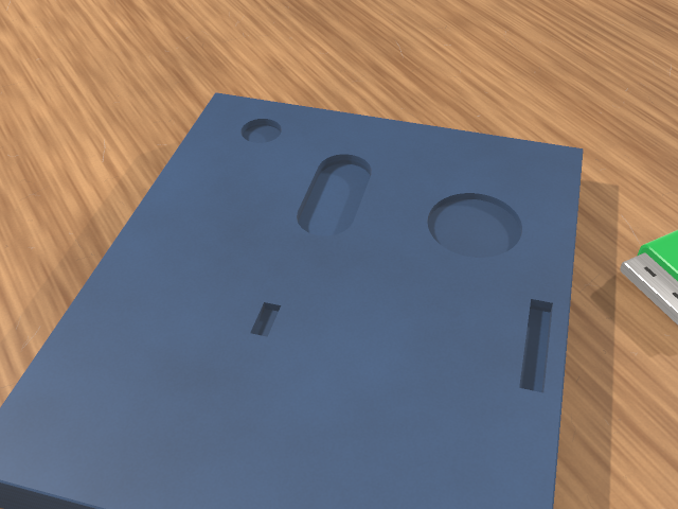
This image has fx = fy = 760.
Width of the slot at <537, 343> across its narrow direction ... 0.7cm
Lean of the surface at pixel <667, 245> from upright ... 89 degrees
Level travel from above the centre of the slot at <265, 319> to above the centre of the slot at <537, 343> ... 8.7cm
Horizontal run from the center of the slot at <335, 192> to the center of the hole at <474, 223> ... 5.4cm
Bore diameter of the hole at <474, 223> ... 3.4cm
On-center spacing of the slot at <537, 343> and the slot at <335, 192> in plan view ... 9.7cm
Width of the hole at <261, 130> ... 1.7cm
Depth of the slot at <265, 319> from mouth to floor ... 0.3cm
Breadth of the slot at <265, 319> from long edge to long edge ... 0.6cm
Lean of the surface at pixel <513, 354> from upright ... 90 degrees
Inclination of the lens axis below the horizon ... 46 degrees
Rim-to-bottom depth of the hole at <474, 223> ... 0.3cm
